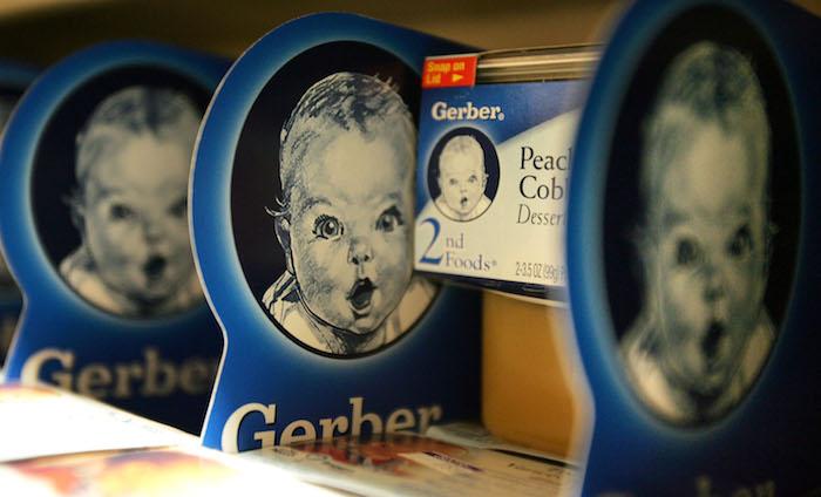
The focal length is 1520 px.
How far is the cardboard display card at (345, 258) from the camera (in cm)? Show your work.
Edges: (328, 13), (339, 437)
Actual size: about 7.6 cm
Size in the image = sqrt((339 - 328)^2 + (437 - 13)^2) = 424 px
Depth = focal length * actual size / size in the image = 1520 * 7.6 / 424 = 27.2 cm
